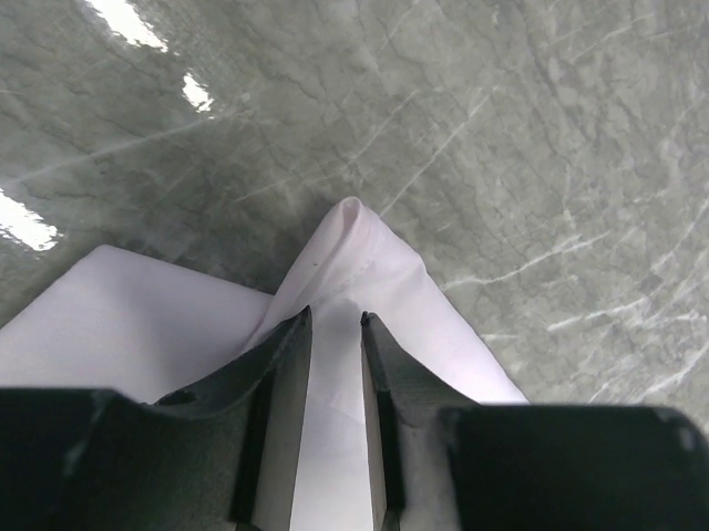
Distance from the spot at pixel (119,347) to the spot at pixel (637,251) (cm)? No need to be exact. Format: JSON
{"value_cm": 25}
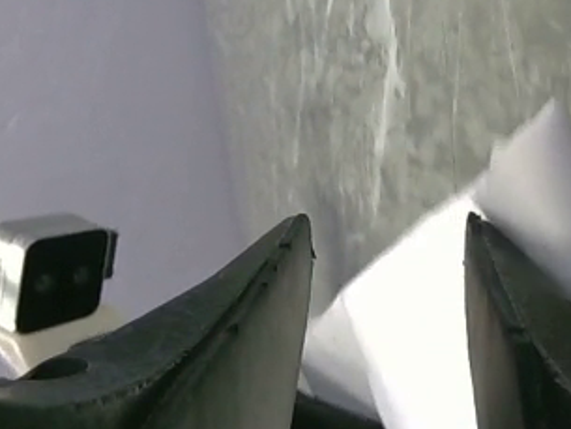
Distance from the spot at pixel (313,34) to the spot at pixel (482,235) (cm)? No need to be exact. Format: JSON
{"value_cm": 17}
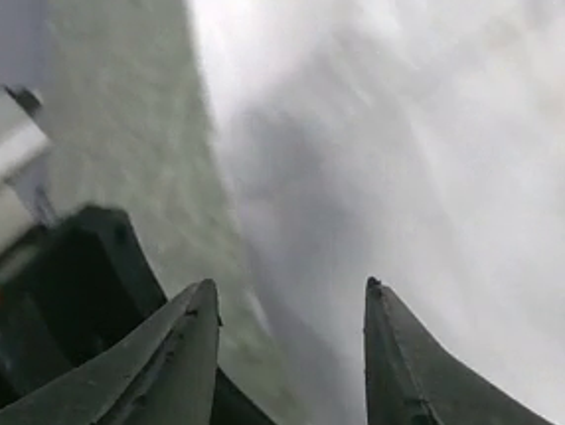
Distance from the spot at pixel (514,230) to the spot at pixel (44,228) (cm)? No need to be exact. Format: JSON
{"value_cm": 17}
